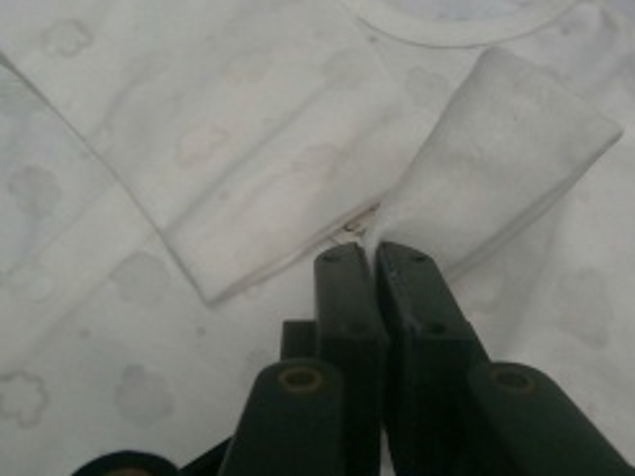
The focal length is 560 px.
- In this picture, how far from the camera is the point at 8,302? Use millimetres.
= 163
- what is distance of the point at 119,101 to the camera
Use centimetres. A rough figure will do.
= 19
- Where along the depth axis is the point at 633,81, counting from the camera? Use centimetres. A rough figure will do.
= 18
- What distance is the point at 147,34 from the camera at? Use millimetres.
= 197
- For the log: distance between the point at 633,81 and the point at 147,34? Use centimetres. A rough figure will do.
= 16
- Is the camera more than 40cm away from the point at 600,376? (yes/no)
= No
